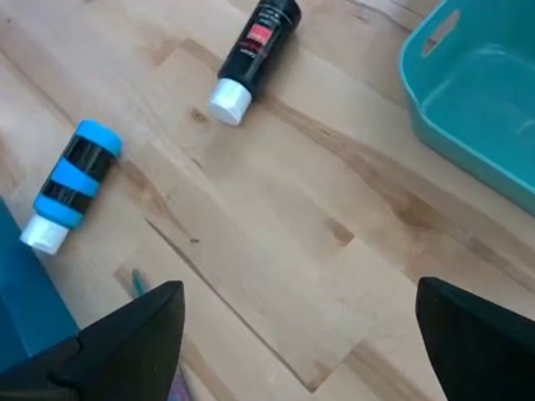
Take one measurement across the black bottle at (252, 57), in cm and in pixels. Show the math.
Real size ~ 2.6 cm
Endpoints: (233, 46), (265, 65)
Size in the image = sqrt((265 - 233)**2 + (65 - 46)**2) = 37 px
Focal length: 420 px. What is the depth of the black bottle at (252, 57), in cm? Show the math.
Distance from the camera = focal length * real size / size in the image = 420 * 2.6 / 37 = 29.5 cm
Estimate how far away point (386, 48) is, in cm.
30.2
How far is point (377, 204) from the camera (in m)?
0.267
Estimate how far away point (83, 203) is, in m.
0.308
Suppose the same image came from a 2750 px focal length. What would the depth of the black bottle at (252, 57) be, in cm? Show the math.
Distance from the camera = focal length * real size / size in the image = 2750 * 2.6 / 37 = 193.2 cm
